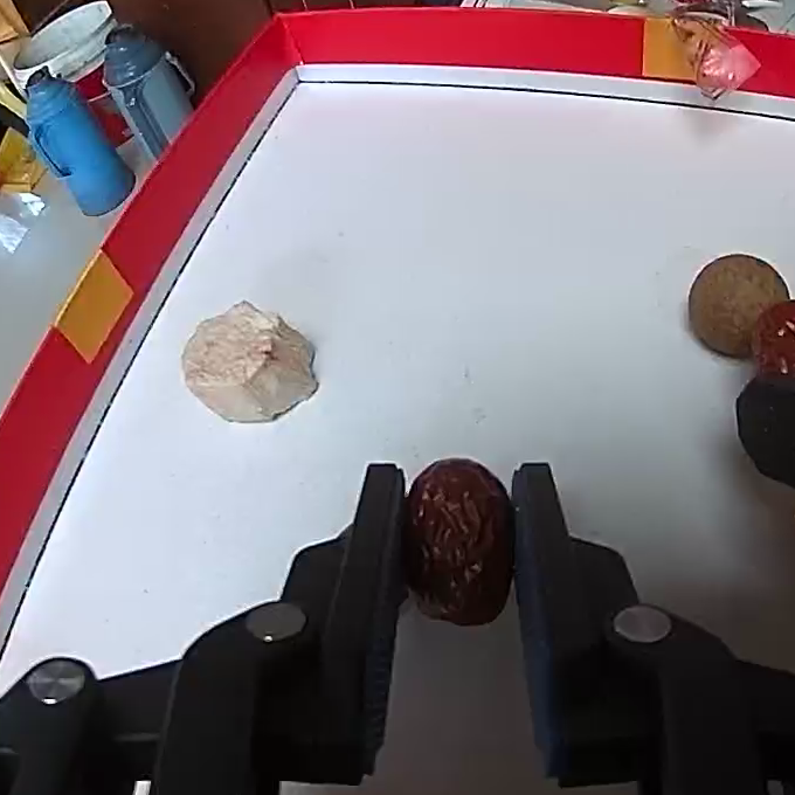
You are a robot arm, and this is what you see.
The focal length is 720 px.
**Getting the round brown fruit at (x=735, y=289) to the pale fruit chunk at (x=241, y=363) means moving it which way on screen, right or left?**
left

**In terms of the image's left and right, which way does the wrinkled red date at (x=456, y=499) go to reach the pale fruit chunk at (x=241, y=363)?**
left

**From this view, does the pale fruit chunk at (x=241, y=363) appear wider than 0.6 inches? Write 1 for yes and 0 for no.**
1

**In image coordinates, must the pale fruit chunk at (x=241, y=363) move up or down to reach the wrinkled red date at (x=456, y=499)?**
down

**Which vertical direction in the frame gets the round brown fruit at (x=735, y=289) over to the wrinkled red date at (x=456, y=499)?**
down

